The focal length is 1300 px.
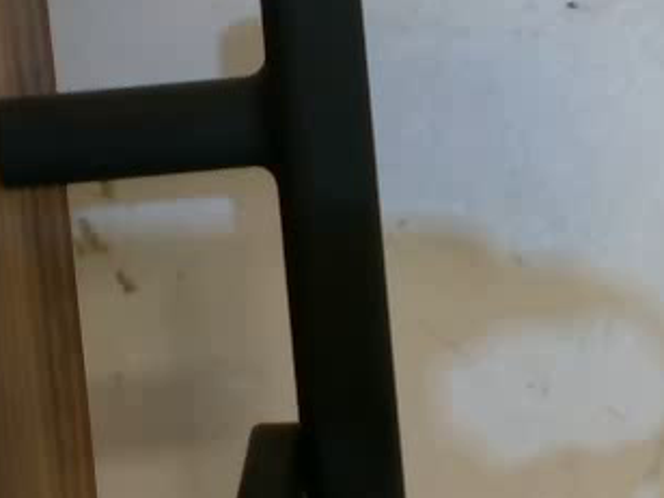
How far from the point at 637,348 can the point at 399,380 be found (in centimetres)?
4.8

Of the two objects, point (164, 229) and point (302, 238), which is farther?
point (164, 229)

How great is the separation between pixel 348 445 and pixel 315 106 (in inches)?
1.98

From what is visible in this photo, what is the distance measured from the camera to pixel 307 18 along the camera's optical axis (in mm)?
191

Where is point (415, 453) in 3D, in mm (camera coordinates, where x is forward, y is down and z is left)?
(263, 41, -17)

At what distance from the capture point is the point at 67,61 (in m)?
0.259

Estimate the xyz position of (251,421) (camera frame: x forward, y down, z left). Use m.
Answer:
(0.263, 0.035, 0.016)

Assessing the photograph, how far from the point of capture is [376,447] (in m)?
0.194

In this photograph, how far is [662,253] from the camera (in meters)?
0.260

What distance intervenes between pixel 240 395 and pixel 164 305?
0.078ft

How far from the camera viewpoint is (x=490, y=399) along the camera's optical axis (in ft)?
0.859

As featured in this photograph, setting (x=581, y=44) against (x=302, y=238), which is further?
(x=581, y=44)

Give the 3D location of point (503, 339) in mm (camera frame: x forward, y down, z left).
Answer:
(261, 18, -34)

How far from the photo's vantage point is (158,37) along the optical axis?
0.848 ft

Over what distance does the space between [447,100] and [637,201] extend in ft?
0.141

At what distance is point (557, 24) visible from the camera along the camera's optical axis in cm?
25.8

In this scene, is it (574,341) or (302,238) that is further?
(574,341)

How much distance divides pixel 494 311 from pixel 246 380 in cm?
5.2

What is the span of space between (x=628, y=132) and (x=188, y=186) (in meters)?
0.088

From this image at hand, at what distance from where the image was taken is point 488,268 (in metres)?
0.261

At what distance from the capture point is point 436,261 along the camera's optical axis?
0.261 metres
